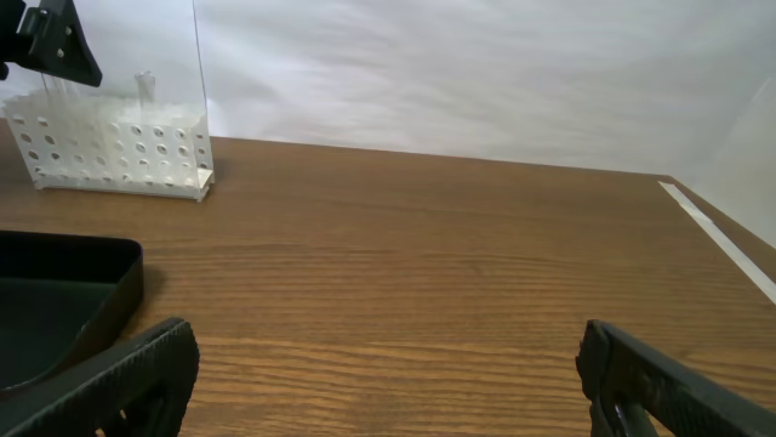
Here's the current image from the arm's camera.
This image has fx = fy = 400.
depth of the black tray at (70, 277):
32 centimeters.
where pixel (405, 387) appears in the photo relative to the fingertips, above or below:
Below.
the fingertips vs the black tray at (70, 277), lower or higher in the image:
Lower.
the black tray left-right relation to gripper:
Left.
